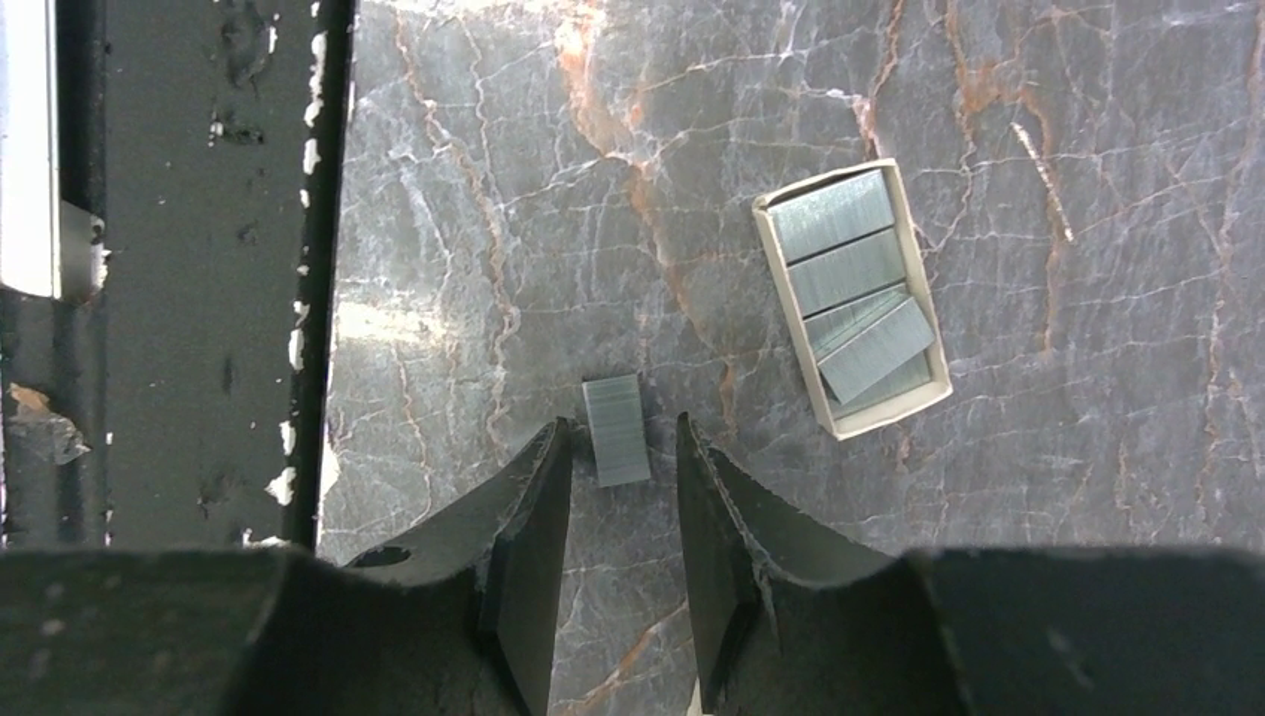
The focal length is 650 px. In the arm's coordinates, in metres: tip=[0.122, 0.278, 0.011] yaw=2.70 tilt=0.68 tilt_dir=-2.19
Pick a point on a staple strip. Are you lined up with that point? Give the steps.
Staple strip: at (616, 430)
Going straight down, the gripper lands at: (621, 429)
Error right in the image ≈ -0.001 m
Error up in the image ≈ 0.000 m
Image right, in the arm's axes = (cos(yaw), sin(yaw)) = (cos(2.70), sin(2.70)) = (-0.904, 0.427)
Image up, in the arm's axes = (-sin(yaw), cos(yaw)) = (-0.427, -0.904)
Move = error right · image right + error up · image up = -0.001 · (-0.904, 0.427) + 0.000 · (-0.427, -0.904) = (0.001, 0.000) m
Goal = tip + move = (0.122, 0.278) + (0.001, 0.000) = (0.123, 0.278) m
Distance to move = √(0.001² + 0.000²) = 0.001 m
Lined up (within 0.02 m)? 0.001 < 0.02, so yes
